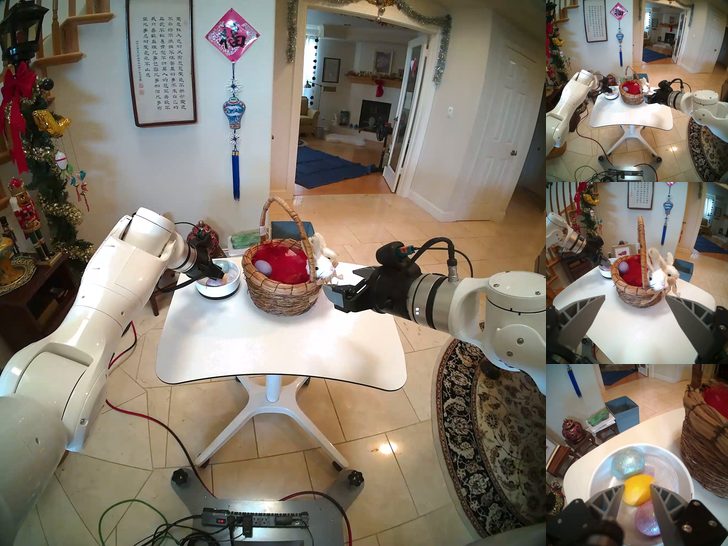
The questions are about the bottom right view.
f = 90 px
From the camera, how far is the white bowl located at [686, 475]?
approx. 120 mm

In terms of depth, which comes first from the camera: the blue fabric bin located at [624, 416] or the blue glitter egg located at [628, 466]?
the blue glitter egg

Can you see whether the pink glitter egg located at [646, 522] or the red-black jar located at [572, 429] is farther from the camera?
the red-black jar

